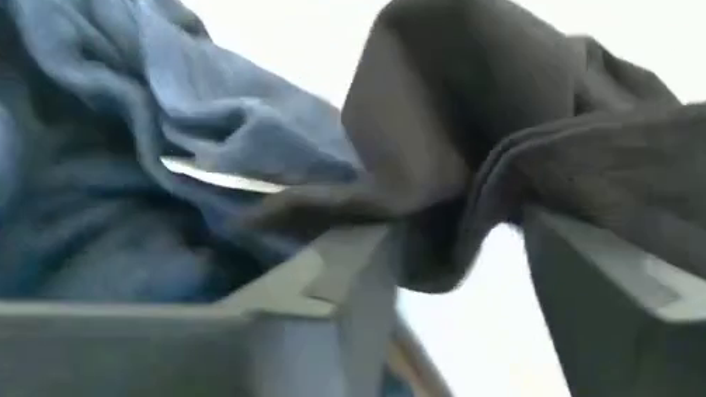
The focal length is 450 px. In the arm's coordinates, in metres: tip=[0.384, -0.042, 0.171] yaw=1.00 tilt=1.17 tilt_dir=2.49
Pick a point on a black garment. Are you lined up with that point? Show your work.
Black garment: at (602, 131)
Going straight down, the gripper lands at: (463, 222)
Offset right in the image ~ 0.018 m
Offset up in the image ~ -0.002 m
Image right, in the arm's axes = (cos(yaw), sin(yaw)) = (cos(1.00), sin(1.00)) = (0.540, 0.841)
Image up, in the arm's axes = (-sin(yaw), cos(yaw)) = (-0.841, 0.540)
Move = offset right * image right + offset up * image up = 0.018 * (0.540, 0.841) + (-0.002) * (-0.841, 0.540) = (0.011, 0.014) m
Goal = tip + move = (0.384, -0.042) + (0.011, 0.014) = (0.395, -0.028) m
Distance to move = sqrt(0.011**2 + 0.014**2) = 0.018 m
Lined up (within 0.02 m)? 0.018 < 0.02, so yes
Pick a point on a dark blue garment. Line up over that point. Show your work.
Dark blue garment: at (112, 131)
Going straight down, the gripper lands at: (463, 222)
Offset right in the image ~ -0.095 m
Offset up in the image ~ 0.026 m
Image right, in the arm's axes = (cos(yaw), sin(yaw)) = (cos(1.00), sin(1.00)) = (0.540, 0.841)
Image up, in the arm's axes = (-sin(yaw), cos(yaw)) = (-0.841, 0.540)
Move = offset right * image right + offset up * image up = -0.095 * (0.540, 0.841) + 0.026 * (-0.841, 0.540) = (-0.073, -0.066) m
Goal = tip + move = (0.384, -0.042) + (-0.073, -0.066) = (0.311, -0.108) m
Distance to move = sqrt((-0.073)**2 + (-0.066)**2) = 0.098 m
Already lined up (within 0.02 m)? 0.098 >= 0.02, so no
